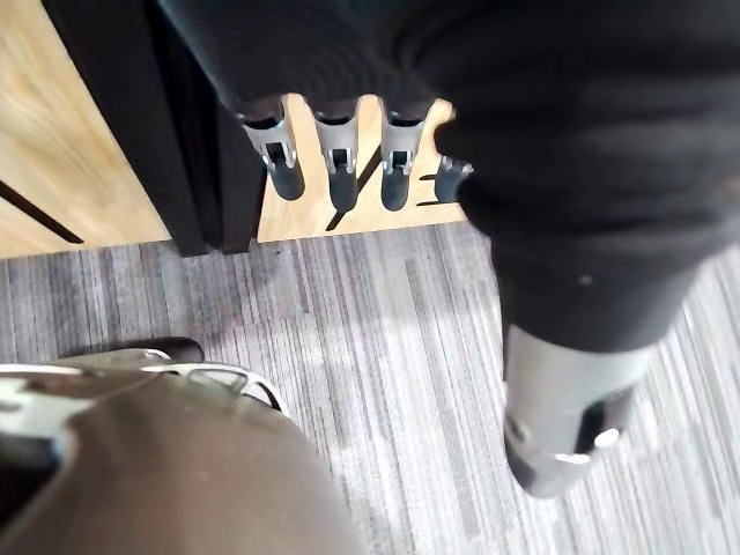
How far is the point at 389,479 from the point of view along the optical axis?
678 millimetres

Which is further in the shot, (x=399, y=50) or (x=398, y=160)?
(x=398, y=160)

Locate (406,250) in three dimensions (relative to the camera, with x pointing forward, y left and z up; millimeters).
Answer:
(757, -56, 80)

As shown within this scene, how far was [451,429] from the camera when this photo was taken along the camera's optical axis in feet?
2.363

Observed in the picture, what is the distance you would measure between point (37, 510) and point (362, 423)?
1.935 feet

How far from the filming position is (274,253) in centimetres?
67.8

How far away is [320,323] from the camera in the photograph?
0.685 meters

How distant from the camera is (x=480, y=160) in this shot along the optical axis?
0.061 m

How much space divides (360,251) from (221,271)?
0.269 metres

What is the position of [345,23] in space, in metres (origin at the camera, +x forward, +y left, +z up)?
(0.065, 0.007, 0.049)

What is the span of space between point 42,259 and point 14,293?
0.218 ft

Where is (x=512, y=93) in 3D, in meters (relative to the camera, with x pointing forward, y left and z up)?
(0.051, -0.019, 0.028)

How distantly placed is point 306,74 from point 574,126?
0.060 metres

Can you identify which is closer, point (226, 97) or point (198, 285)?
point (226, 97)

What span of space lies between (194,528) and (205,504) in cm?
1.1

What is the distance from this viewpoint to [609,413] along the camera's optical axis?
0.071m

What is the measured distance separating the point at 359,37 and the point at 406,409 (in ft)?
2.312

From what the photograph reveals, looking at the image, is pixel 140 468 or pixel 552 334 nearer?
pixel 552 334

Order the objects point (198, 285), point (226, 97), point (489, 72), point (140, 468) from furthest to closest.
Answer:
1. point (198, 285)
2. point (140, 468)
3. point (226, 97)
4. point (489, 72)

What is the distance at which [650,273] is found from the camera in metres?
0.054

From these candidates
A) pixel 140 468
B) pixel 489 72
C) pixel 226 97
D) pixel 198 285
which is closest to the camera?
pixel 489 72

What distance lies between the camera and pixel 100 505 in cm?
13.4

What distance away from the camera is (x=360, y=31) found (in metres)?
0.064
